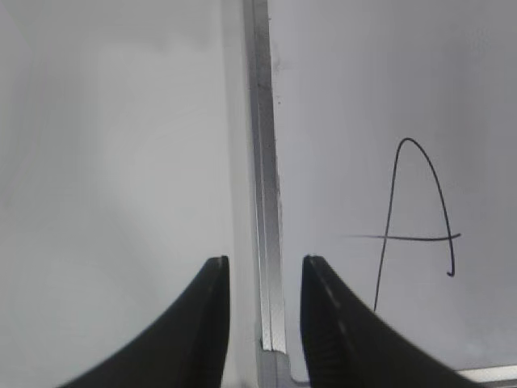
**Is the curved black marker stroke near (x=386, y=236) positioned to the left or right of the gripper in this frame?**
right

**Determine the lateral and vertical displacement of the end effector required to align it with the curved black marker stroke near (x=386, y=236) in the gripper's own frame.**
9.1 centimetres right; 7.1 centimetres down

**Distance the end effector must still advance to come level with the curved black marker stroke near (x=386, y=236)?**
16.0 centimetres

